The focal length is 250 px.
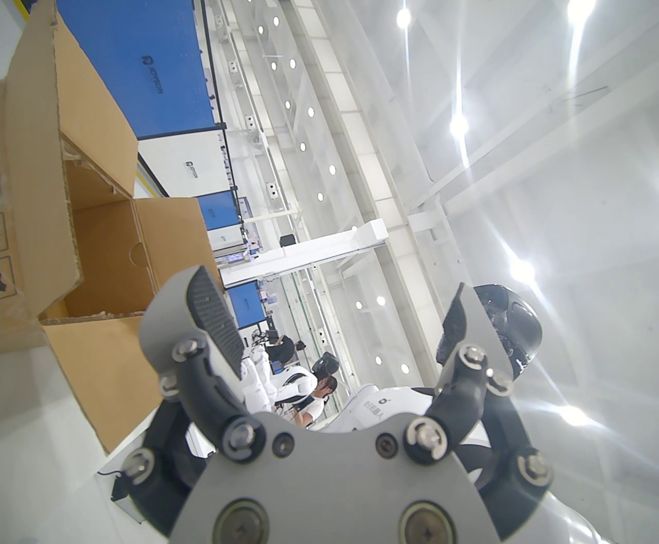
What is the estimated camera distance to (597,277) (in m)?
3.331

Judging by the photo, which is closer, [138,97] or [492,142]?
[138,97]

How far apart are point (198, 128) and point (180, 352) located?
3.424m

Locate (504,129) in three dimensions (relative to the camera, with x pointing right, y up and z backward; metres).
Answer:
(2.642, 2.254, -3.727)

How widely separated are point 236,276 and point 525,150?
656.8 cm

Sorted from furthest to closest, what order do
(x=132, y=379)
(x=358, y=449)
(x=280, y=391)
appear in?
1. (x=280, y=391)
2. (x=132, y=379)
3. (x=358, y=449)

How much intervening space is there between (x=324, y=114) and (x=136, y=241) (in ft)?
22.610

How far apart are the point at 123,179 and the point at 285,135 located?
785.2 centimetres

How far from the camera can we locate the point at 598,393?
11.792ft

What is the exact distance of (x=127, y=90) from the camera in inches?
80.47

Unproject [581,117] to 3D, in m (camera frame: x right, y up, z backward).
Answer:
(3.307, 2.088, -2.989)

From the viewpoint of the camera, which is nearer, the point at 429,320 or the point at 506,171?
the point at 506,171

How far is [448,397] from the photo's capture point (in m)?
0.071

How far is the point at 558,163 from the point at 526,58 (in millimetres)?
1594

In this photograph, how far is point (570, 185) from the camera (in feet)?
10.927

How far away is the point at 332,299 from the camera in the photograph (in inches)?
300.71

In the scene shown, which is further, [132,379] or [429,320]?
[429,320]

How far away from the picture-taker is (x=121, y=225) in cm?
45.2

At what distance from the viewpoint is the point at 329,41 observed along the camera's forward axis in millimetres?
5847

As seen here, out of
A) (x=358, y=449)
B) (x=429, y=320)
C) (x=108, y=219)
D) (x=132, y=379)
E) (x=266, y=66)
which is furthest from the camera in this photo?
(x=266, y=66)

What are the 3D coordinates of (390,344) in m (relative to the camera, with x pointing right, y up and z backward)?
(1.456, -1.969, -6.602)

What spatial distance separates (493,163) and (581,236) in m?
1.762

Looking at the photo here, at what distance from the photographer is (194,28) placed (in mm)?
1762
